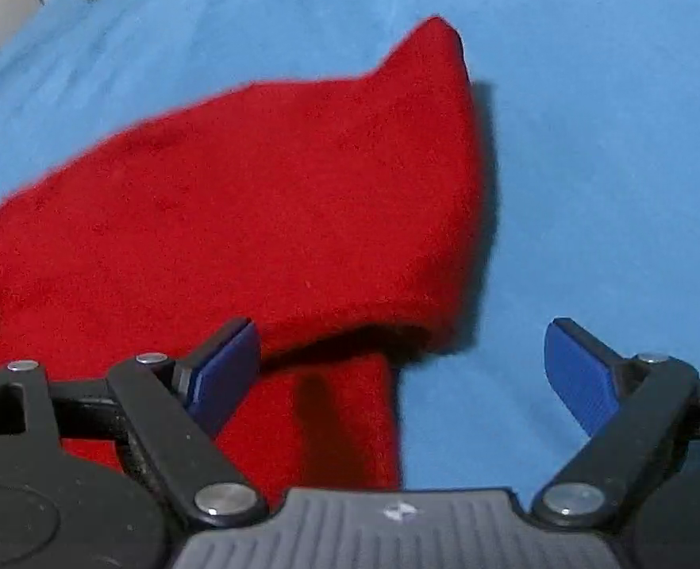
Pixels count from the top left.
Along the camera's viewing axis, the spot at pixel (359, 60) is 305 millimeters out.
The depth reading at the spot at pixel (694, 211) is 152 millimeters.
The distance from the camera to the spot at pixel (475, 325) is 166 millimeters.
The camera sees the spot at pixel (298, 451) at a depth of 152 millimeters.
